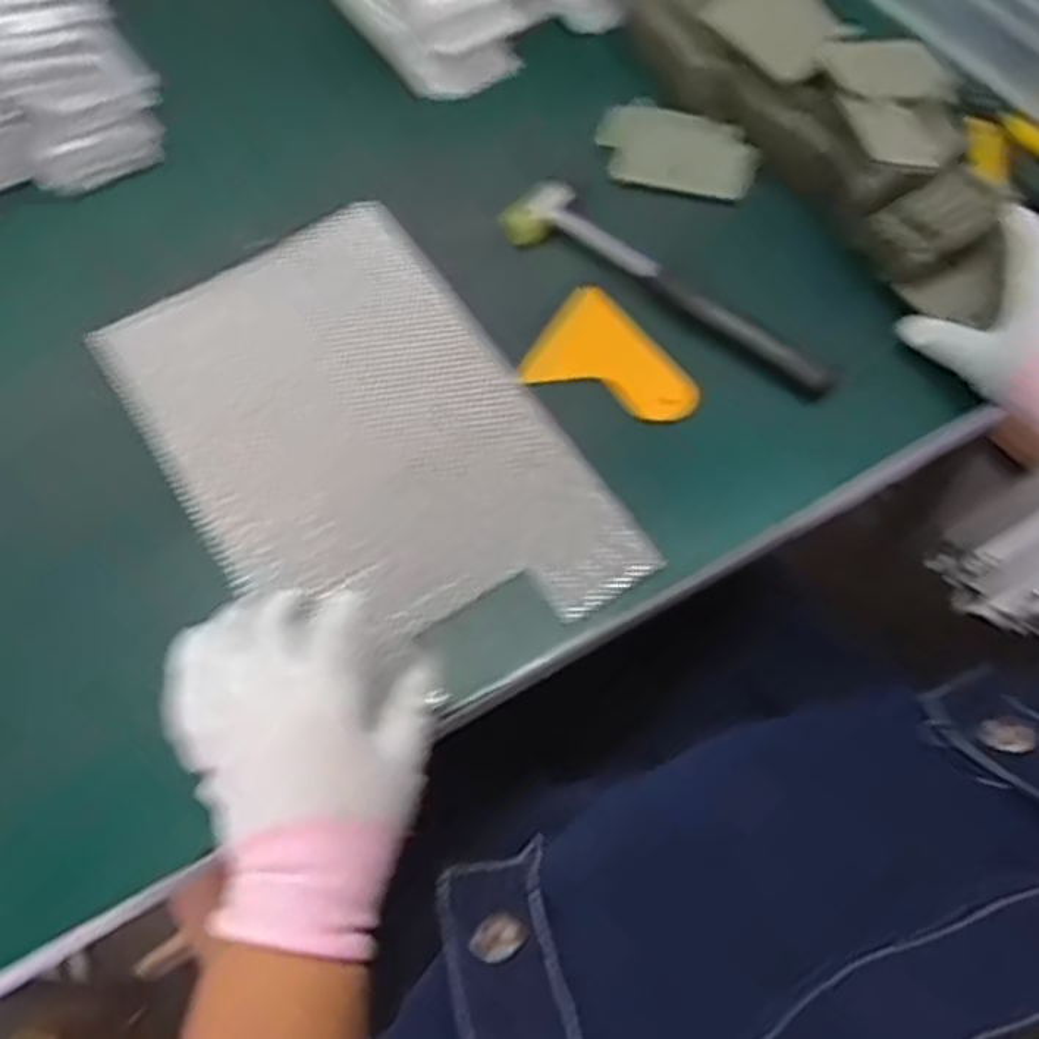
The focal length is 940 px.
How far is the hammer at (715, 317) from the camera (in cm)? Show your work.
Edge pixels: (506, 207), (835, 378)
Physical size across the line of sight ≈ 23.3 cm
Apparent size = √((835 − 506)² + (378 − 207)²) = 371 px
Depth = focal length × physical size ÷ apparent size = 940 × 23.3 ÷ 371 = 59.0 cm
